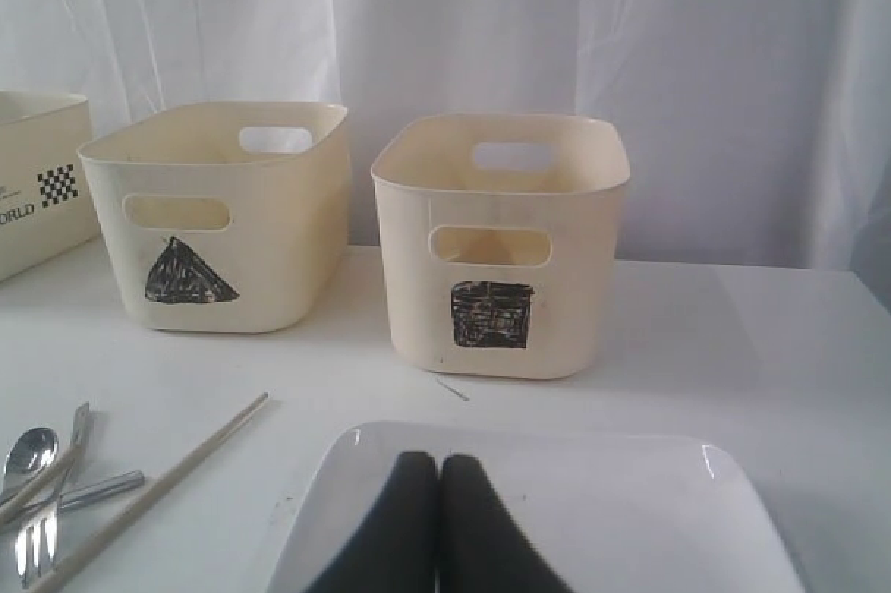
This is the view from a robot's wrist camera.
Input: Is the large white plate at pixel (x=630, y=545) at a distance of less than 600 millimetres from the tips of the gripper fingers? (yes/no)
Output: yes
